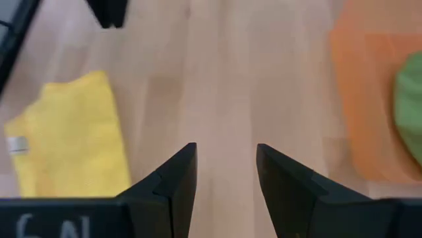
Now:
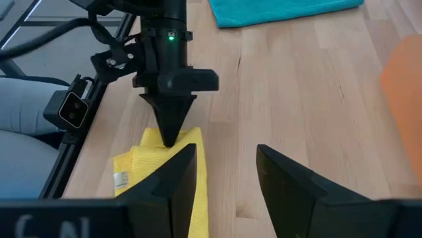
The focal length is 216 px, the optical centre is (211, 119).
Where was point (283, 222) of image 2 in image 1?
on the gripper
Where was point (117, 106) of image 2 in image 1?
[41, 61]
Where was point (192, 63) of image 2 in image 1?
[133, 12]
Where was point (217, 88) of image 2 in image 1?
moved
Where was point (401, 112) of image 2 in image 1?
[343, 70]
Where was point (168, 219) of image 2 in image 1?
on the gripper
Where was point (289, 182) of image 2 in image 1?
on the gripper
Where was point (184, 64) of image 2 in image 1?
moved
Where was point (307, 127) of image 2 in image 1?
[253, 85]
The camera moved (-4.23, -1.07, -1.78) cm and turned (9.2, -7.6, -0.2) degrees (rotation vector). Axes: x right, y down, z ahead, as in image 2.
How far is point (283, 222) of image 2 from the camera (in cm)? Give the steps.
In image 1: it moves with the camera, so can't triangulate
Depth ≈ 8.7 cm
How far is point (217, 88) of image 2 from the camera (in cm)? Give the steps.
In image 1: it moved, so can't triangulate
Depth ≈ 21.4 cm
